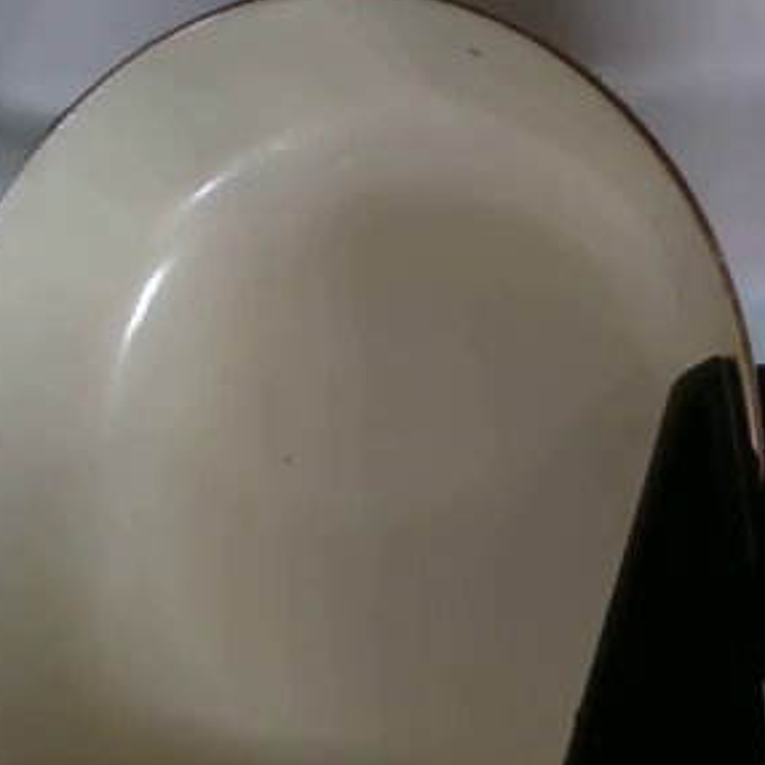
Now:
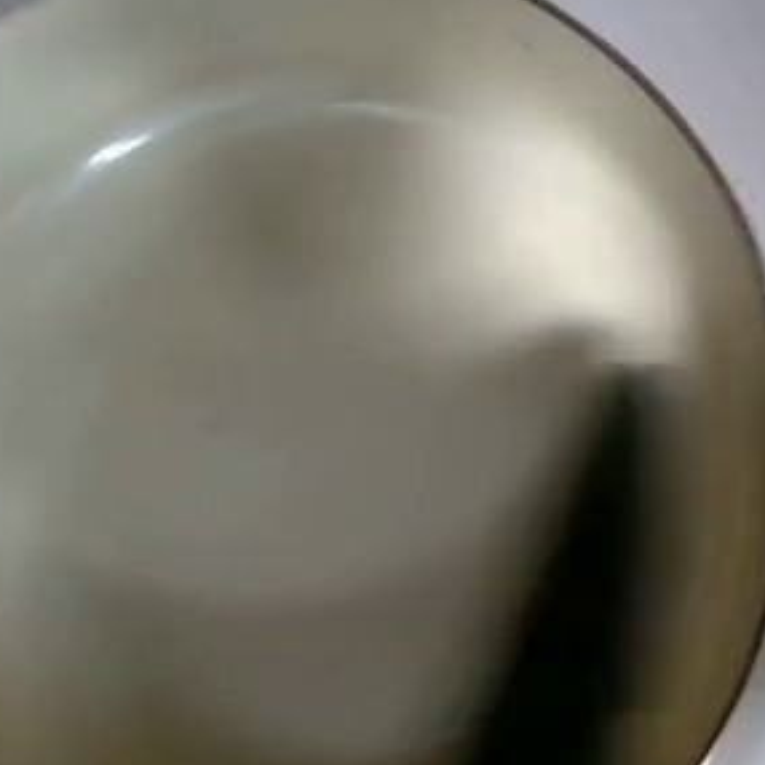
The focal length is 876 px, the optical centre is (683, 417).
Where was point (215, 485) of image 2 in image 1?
out of view
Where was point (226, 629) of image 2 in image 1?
out of view
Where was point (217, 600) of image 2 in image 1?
out of view
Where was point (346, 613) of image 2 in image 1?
out of view
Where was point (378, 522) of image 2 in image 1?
out of view
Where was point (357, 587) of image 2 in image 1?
out of view
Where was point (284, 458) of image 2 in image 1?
out of view
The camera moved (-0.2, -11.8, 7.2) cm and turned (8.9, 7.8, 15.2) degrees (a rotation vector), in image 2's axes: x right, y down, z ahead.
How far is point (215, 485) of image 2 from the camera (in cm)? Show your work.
In image 1: out of view, so can't triangulate
Estimated depth: about 14.8 cm
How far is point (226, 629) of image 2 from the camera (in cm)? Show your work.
In image 1: out of view, so can't triangulate
Estimated depth: about 14.7 cm
